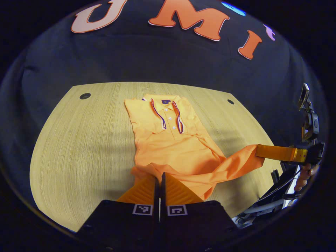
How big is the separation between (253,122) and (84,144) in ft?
2.770

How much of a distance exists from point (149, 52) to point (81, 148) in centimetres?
54.7

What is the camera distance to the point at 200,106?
520 mm

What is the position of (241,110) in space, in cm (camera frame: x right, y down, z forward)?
(48.4, -11.5, 61.6)

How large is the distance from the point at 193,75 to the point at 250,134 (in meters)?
0.486

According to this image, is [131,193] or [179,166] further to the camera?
[179,166]

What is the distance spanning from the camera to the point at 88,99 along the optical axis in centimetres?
40.7

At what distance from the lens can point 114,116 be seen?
0.361 metres

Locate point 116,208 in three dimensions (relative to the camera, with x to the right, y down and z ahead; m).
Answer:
(-0.037, 0.071, 0.056)

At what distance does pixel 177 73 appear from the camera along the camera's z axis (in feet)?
1.902

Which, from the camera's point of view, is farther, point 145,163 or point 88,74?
point 88,74

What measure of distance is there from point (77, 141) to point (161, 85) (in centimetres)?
53.9

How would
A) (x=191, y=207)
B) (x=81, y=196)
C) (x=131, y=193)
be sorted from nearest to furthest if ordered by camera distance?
(x=191, y=207) → (x=131, y=193) → (x=81, y=196)

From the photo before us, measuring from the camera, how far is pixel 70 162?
0.201 m

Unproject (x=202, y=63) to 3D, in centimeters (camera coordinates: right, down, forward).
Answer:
(19.7, -39.4, 51.6)

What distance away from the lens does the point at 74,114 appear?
0.325 meters

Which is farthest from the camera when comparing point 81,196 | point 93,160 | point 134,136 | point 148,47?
point 148,47

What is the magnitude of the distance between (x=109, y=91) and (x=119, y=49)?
256 millimetres

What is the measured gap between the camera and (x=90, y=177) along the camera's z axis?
19.6cm

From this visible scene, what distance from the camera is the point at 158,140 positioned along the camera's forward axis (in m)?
0.318

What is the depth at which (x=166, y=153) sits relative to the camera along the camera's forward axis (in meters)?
0.289

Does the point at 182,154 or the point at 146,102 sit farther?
the point at 146,102

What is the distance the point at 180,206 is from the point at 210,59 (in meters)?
0.682
